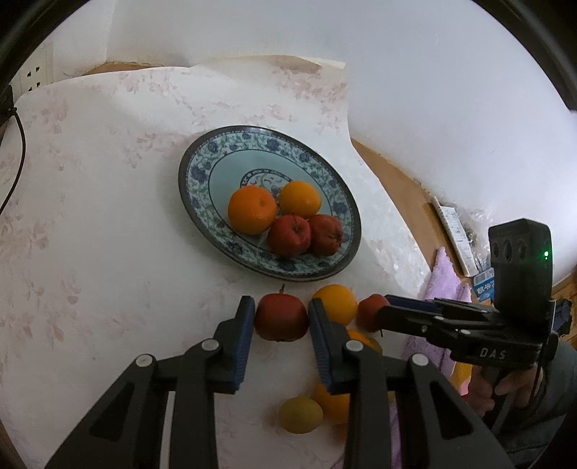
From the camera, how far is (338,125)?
1.155 feet

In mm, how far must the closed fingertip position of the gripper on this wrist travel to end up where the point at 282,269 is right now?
33

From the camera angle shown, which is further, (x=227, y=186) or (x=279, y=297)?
(x=227, y=186)

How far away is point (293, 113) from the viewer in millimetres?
321

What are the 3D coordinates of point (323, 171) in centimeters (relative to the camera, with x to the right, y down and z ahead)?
(5.1, -8.7, 24.4)

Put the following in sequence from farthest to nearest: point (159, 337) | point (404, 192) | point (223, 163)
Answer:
point (404, 192) → point (223, 163) → point (159, 337)

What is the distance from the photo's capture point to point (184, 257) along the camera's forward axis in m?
0.143

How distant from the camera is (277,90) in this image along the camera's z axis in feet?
1.026

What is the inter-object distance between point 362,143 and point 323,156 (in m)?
0.170

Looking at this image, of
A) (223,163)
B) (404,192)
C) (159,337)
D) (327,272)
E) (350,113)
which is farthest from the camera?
(404,192)

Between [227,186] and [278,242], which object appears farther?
[227,186]

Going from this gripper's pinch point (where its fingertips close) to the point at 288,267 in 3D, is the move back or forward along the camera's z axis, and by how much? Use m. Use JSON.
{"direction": "forward", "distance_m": 0.032}

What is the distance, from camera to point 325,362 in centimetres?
7.8

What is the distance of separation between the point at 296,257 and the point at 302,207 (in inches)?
1.58

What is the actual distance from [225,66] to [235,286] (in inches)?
13.98

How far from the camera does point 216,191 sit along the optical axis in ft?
0.572

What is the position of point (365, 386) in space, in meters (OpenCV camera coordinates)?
(0.028, 0.046, 0.058)

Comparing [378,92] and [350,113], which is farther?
[350,113]

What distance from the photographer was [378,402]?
0.165 ft

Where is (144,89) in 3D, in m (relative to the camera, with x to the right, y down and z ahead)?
(-0.170, -0.197, 0.187)

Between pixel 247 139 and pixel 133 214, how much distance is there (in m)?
0.141

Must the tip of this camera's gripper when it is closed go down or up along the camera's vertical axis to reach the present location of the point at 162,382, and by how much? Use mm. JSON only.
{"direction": "down", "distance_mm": 17}

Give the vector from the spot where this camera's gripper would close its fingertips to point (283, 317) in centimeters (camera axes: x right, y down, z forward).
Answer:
(0.3, 0.4, -1.3)

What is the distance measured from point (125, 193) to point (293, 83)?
12.57 inches

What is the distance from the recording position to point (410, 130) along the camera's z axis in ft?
1.143

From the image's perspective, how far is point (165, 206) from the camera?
15.3cm

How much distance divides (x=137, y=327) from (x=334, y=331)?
0.366ft
